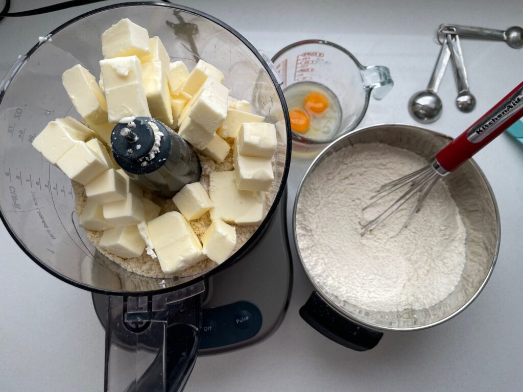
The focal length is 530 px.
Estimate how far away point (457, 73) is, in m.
0.634
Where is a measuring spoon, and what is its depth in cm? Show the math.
Pixel: (428, 97)
Edge pixels: (420, 121), (446, 39)
Size in the image = sqrt((446 - 420)**2 + (121 - 39)**2) = 86 px
Real size ~ 10.3 cm
Depth = focal length * real size / size in the image = 530 * 10.3 / 86 = 63.5 cm
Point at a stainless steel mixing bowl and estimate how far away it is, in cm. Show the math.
Pixel: (473, 221)
Edge pixels: (363, 348), (451, 138)
Size in the image = sqrt((451 - 363)**2 + (348 - 138)**2) = 228 px
Real size ~ 24.1 cm
Depth = focal length * real size / size in the image = 530 * 24.1 / 228 = 56.0 cm
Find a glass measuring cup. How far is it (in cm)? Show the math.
Pixel: (332, 78)
Edge pixels: (280, 50), (380, 98)
Size in the image = sqrt((380 - 280)**2 + (98 - 50)**2) = 111 px
Real size ~ 13.0 cm
Depth = focal length * real size / size in the image = 530 * 13.0 / 111 = 62.1 cm
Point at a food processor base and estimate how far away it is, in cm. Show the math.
Pixel: (242, 294)
Edge pixels: (104, 327), (291, 260)
Size in the image = sqrt((291 - 104)**2 + (327 - 260)**2) = 199 px
Real size ~ 21.3 cm
Depth = focal length * real size / size in the image = 530 * 21.3 / 199 = 56.7 cm
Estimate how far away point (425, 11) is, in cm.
64.7
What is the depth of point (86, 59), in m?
0.522
